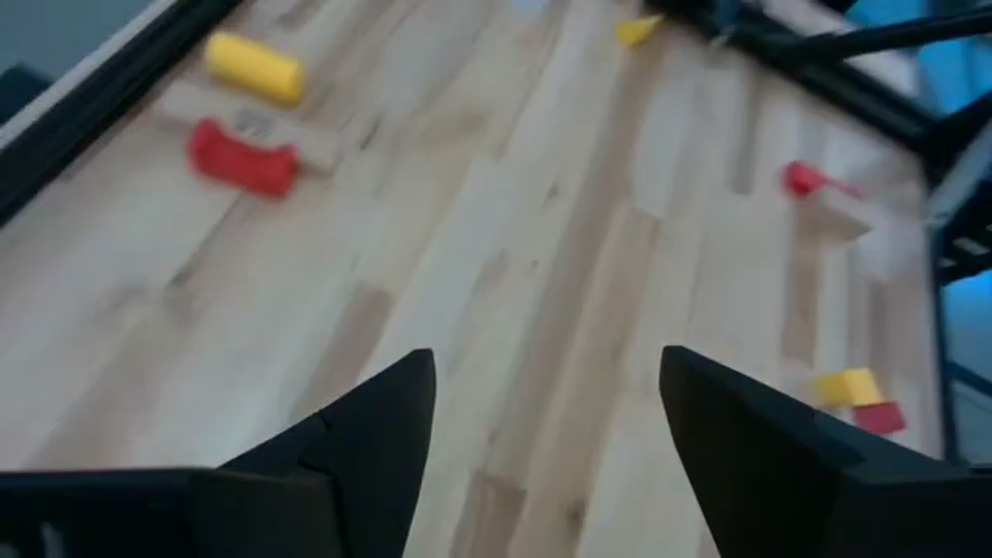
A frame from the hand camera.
Check whether the red block at (259, 169) lies right of the TCP. Reply YES or NO.
NO
Quick one: in the hand's frame, is the yellow cylinder at (245, 62) up or down from the tool line, and how far?
Up: 0.08 m
Where's the yellow cylinder at (245, 62) relative to the claw, left or right?
Left
Along the approach direction, how far must the gripper still advance to reach the red block at (259, 169)?
Roughly 0.25 m
